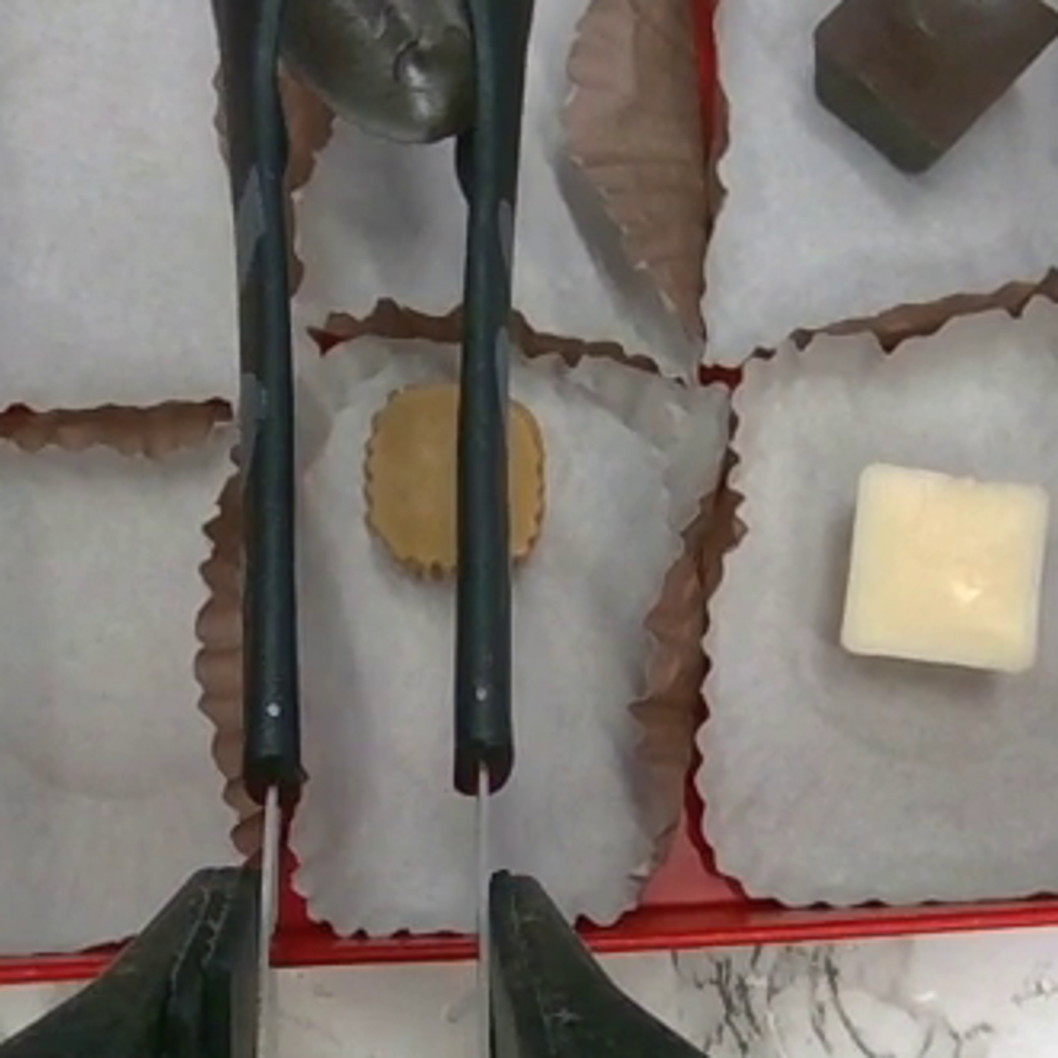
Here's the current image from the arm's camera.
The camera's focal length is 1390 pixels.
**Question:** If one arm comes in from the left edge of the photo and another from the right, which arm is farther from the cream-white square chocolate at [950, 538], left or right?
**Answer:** left

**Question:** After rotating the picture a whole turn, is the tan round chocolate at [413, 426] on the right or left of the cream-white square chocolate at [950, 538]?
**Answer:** left

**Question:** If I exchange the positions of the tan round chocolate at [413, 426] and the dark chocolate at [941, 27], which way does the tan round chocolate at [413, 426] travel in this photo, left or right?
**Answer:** right

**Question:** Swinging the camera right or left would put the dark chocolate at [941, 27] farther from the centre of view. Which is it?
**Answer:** left

